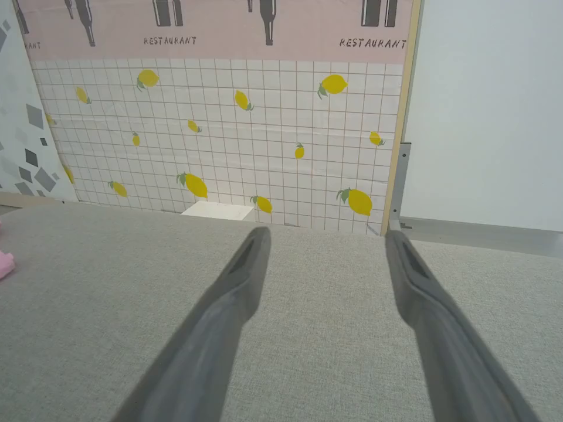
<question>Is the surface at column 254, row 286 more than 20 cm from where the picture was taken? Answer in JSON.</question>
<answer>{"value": false}</answer>
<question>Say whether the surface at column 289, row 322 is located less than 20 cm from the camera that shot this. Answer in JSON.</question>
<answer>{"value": false}</answer>
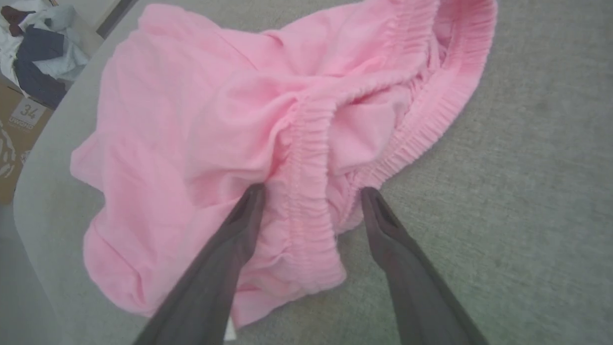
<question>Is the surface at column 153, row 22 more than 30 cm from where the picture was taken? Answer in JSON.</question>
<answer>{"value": false}</answer>
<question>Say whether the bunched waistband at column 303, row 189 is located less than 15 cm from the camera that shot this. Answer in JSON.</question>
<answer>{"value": true}</answer>
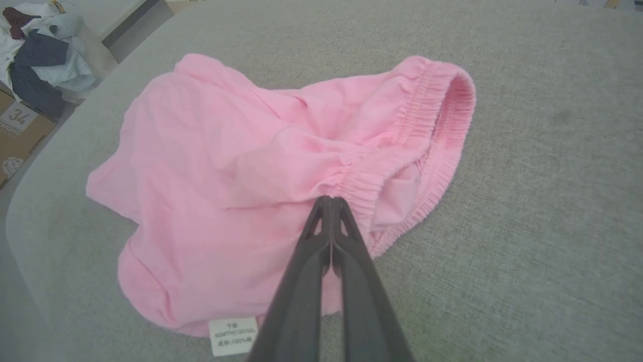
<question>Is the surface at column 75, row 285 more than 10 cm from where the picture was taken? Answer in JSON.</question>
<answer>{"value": true}</answer>
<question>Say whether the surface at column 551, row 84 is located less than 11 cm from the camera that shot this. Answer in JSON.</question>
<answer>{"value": false}</answer>
